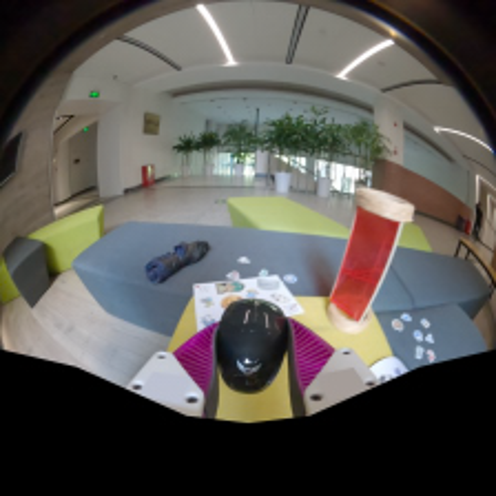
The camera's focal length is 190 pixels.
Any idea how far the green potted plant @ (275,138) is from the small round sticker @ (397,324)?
369.2 centimeters
